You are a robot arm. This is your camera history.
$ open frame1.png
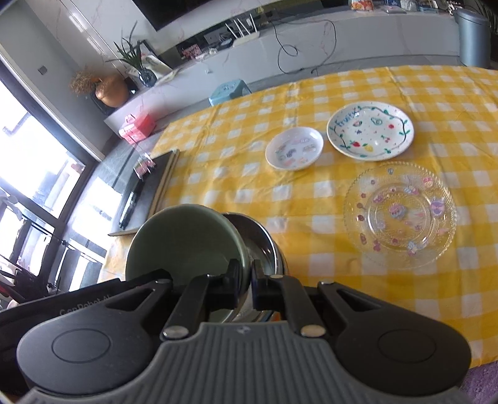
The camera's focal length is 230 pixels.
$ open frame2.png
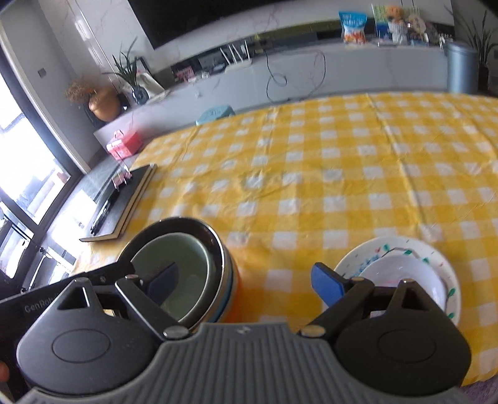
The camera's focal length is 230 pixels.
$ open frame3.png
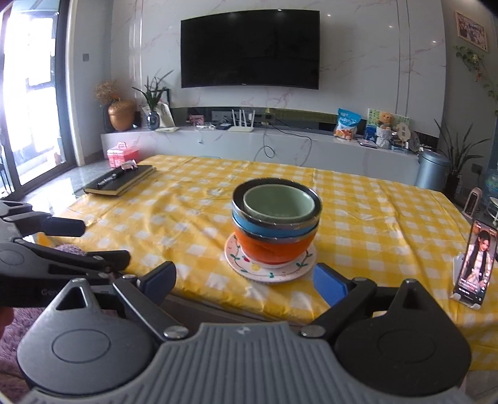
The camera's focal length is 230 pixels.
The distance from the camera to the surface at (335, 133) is 67.9 in.
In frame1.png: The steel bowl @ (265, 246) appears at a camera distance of 7.1 in.
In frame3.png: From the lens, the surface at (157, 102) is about 76.4 in away.
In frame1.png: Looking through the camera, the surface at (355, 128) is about 13.0 in away.
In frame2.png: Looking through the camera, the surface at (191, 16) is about 45.7 in away.
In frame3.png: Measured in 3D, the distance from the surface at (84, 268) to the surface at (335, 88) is 76.8 in.
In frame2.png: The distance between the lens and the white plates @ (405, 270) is 7.1 in.
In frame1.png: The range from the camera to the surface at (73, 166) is 84.3 in.
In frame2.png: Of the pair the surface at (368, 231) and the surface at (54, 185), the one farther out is the surface at (54, 185).
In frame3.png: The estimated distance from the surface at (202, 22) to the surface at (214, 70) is 19.3 in.
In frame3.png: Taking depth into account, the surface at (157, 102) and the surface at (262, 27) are 46.2 in apart.
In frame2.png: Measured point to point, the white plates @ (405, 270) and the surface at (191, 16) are 70.0 in apart.
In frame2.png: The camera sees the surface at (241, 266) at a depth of 10.8 in.
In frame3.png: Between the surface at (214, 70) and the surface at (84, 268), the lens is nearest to the surface at (84, 268).
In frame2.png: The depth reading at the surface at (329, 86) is 50.5 in.
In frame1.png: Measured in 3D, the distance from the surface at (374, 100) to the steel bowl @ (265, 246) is 14.2 in.
